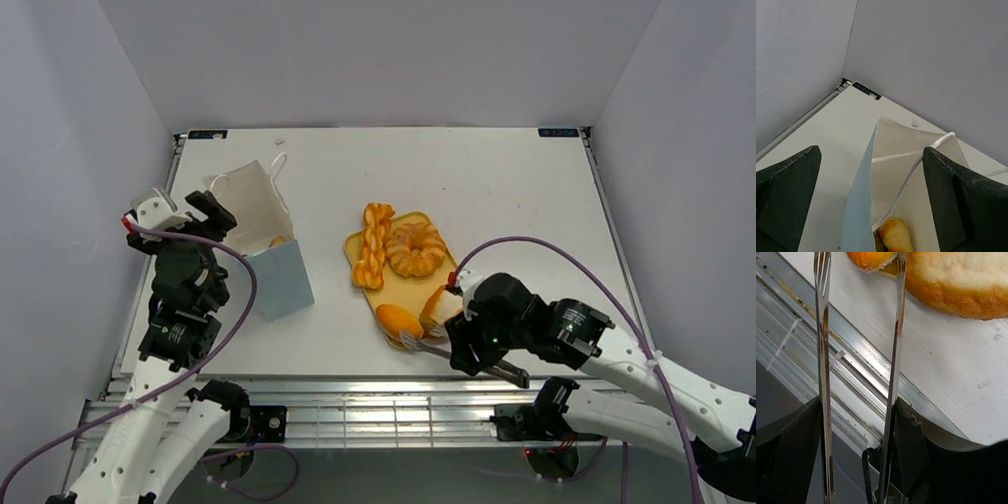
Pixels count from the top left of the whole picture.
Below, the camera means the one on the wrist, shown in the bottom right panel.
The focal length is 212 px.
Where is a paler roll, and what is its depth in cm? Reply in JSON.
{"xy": [970, 277], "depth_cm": 15.0}
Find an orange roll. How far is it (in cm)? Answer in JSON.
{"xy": [870, 254], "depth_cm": 16.3}
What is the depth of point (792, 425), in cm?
9.1
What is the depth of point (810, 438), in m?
0.115
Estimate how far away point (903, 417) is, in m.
0.107
